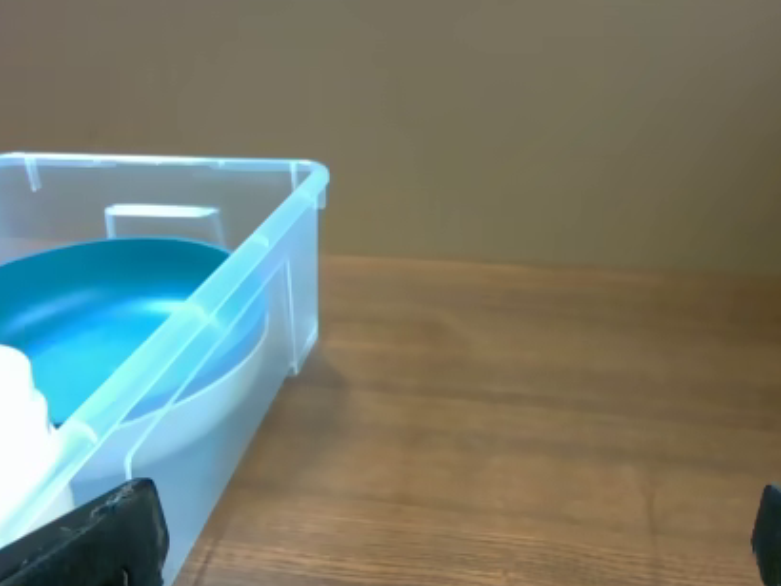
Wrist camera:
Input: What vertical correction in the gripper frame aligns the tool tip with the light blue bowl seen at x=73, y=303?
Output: Go 12.0 centimetres down.
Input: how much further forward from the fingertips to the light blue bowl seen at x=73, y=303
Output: Still 31.5 centimetres.
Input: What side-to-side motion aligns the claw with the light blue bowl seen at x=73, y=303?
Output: My estimate is 28.7 centimetres left.
